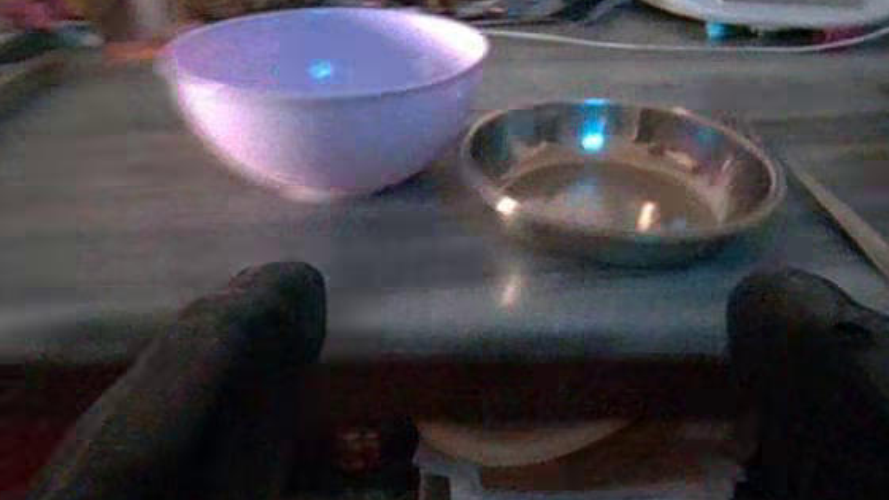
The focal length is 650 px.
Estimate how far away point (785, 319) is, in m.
0.09
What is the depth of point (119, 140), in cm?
36.6
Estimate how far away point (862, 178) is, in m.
0.34
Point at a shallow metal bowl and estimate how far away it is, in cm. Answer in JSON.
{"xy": [618, 183], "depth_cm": 31.7}
